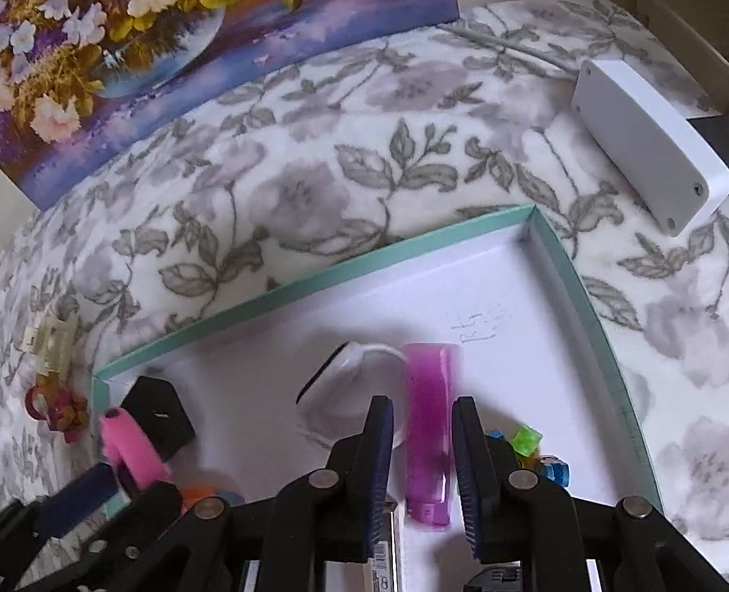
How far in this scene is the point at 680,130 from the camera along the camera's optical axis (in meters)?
0.135

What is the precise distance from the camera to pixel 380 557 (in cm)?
13.4

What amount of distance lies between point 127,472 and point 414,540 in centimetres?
14.7

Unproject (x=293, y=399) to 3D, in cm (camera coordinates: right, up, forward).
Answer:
(-3.8, -5.4, 19.3)

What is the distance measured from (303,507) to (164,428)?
157 mm

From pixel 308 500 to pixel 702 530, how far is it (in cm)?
20.0

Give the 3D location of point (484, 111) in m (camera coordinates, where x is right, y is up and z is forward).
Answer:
(0.078, 0.127, 0.227)

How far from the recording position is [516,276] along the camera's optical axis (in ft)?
0.597

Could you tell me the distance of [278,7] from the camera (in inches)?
10.18

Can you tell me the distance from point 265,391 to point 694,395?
23.1 centimetres

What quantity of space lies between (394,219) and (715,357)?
0.202m

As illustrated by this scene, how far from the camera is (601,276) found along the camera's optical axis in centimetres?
17.1

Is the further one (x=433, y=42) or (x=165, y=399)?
(x=433, y=42)

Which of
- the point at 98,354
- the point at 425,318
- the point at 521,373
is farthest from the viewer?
the point at 98,354

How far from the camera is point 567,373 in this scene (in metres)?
0.158

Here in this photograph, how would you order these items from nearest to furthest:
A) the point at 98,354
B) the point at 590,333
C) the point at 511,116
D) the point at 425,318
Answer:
1. the point at 590,333
2. the point at 425,318
3. the point at 511,116
4. the point at 98,354

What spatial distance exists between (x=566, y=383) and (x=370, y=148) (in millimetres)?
186

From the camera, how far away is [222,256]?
0.244m

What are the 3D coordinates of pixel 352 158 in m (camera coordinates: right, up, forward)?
(-0.010, 0.091, 0.240)

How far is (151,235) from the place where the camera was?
270 mm

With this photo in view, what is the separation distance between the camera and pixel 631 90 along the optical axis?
152 millimetres

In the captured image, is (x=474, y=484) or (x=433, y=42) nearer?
(x=474, y=484)
